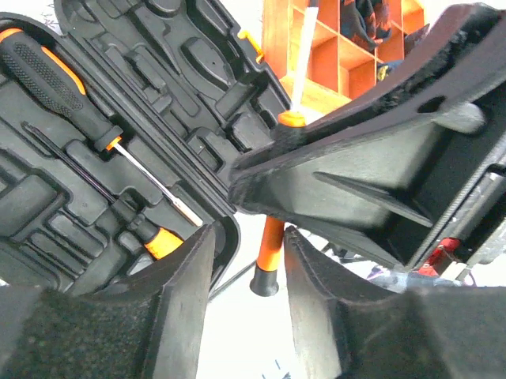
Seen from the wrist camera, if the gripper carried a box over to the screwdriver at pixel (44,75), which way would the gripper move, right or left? left
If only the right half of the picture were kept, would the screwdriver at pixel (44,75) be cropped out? yes
